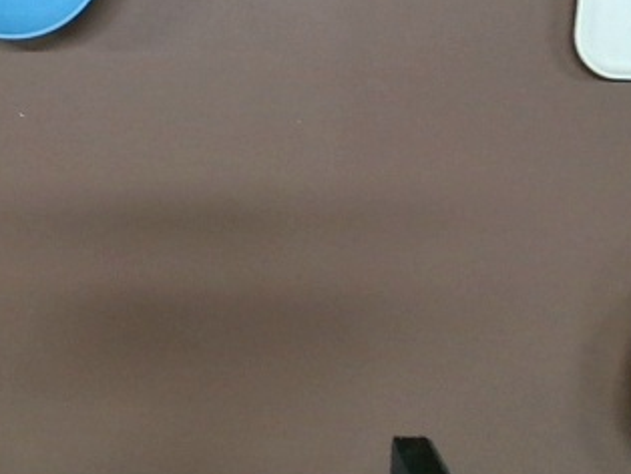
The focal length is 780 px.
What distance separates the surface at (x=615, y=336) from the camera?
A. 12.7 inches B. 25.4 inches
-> B
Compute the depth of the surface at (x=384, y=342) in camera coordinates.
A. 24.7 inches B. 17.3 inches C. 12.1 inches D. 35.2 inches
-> A
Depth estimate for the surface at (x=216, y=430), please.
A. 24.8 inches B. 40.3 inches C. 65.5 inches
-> A
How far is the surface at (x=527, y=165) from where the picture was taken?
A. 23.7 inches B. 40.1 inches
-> A
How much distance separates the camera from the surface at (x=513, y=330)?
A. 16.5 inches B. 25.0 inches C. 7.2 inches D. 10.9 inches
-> B
